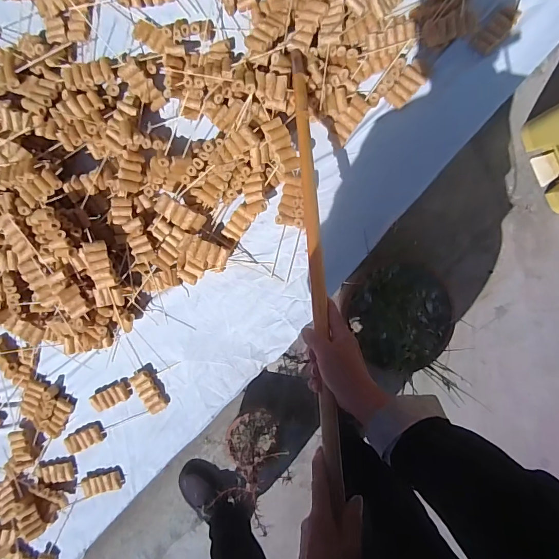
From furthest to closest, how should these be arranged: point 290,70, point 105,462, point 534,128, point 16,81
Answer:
point 534,128 → point 105,462 → point 16,81 → point 290,70

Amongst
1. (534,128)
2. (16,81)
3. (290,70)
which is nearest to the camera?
(290,70)

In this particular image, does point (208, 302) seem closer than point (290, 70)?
No

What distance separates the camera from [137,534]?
1.079 metres

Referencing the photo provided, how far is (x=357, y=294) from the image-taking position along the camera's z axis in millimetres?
923

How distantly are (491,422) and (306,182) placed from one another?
90.2 cm

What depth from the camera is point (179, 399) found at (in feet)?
2.852

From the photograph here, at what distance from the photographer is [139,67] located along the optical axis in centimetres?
76.0

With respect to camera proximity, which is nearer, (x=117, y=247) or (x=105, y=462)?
(x=117, y=247)

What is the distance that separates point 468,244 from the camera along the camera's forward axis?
108.7 centimetres

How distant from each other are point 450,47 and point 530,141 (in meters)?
0.500

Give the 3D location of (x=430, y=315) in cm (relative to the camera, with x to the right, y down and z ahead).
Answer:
(37.4, 9.0, 97.0)

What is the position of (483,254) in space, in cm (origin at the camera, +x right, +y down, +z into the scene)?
(57.2, -7.1, 109.7)

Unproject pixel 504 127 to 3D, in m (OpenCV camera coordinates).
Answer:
(0.624, -0.422, 1.082)

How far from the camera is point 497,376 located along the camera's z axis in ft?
3.627

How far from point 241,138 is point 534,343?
1.015 m

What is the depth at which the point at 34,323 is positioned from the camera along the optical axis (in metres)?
0.823

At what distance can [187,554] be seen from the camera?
3.690ft

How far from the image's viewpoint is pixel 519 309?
3.675 ft

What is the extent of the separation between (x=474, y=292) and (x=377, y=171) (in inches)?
22.05

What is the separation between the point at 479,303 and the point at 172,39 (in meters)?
1.011

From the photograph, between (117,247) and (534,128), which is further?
(534,128)

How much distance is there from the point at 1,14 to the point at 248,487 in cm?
113.2
